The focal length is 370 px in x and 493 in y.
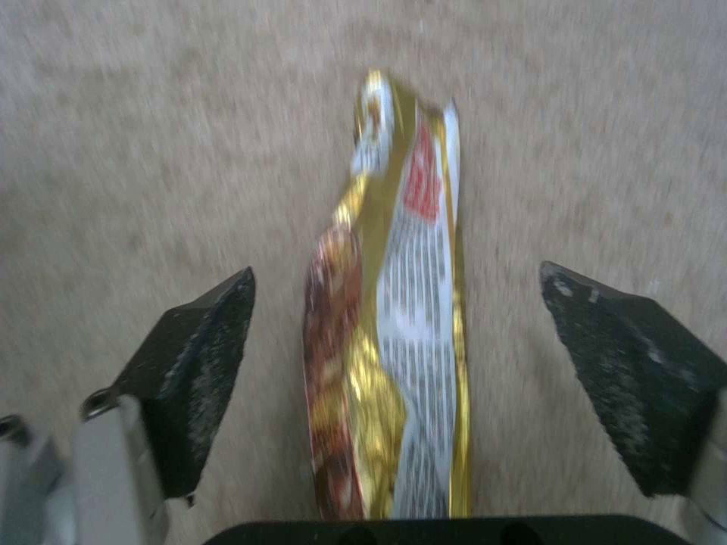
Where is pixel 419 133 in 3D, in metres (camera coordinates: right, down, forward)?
(0.025, -0.045, 0.162)

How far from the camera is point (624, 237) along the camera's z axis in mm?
179

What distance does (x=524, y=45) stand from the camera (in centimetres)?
21.8

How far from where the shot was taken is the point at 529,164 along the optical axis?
0.192m

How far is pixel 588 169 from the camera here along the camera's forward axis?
191 mm

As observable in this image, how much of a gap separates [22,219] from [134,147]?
54 millimetres

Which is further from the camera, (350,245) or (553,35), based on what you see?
(553,35)

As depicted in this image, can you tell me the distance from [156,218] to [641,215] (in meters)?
0.238

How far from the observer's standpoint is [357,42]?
217 millimetres

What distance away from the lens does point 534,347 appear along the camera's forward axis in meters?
0.160

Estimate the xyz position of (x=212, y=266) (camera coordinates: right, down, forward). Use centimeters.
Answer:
(-6.9, -0.2, 16.7)

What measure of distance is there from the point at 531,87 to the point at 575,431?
14.1cm

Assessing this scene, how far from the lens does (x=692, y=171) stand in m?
0.192

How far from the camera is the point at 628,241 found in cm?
17.9

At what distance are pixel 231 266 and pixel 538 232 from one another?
0.147m

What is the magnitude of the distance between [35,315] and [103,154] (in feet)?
0.219

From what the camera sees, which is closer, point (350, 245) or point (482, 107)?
point (350, 245)

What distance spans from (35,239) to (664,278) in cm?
29.3

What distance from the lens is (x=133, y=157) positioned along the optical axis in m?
0.186

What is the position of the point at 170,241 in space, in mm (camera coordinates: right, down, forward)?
(-90, -10, 170)

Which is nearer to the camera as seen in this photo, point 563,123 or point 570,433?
point 570,433
